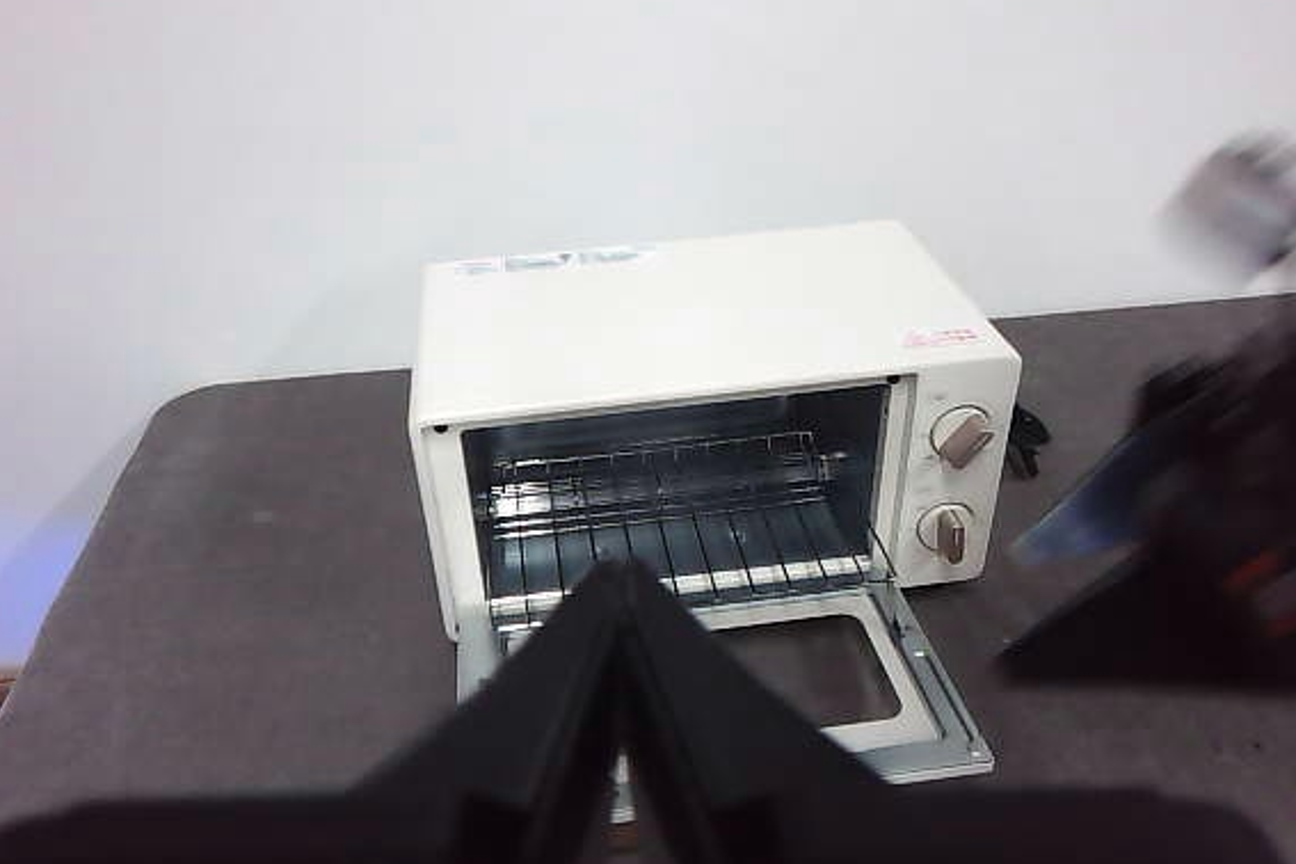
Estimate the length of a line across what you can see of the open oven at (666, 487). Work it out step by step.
Actual size: about 36.4 cm
Opposite edges: (416, 470), (995, 510)
Size in pixels = sqrt((995 - 416)^2 + (510 - 470)^2) = 580 px
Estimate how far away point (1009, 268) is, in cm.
103.6
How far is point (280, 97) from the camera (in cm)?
88.5
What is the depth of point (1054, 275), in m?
1.04
